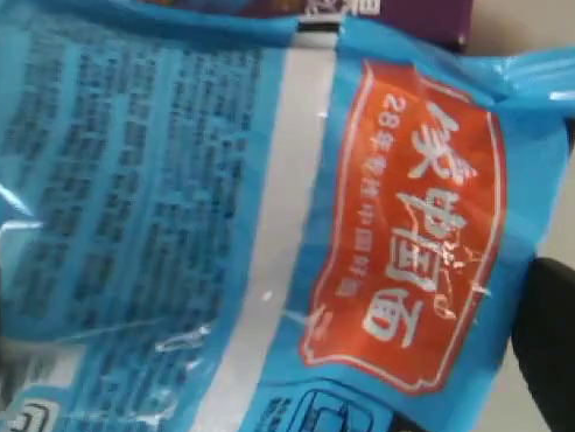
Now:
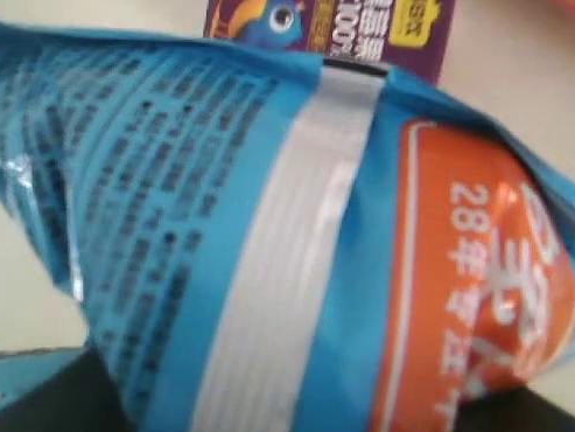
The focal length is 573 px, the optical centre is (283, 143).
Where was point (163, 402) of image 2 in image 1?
on the gripper
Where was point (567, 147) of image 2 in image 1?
out of view
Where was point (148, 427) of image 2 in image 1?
on the gripper
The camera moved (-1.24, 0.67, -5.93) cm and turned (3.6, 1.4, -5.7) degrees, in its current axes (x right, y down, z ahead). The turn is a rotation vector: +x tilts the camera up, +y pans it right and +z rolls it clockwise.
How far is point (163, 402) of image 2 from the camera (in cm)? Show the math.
Same point in image 1: it moves with the camera, so can't triangulate
Estimated depth ≈ 6.1 cm
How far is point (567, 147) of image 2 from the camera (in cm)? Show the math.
Same point in image 1: out of view, so can't triangulate
Estimated depth ≈ 20.9 cm
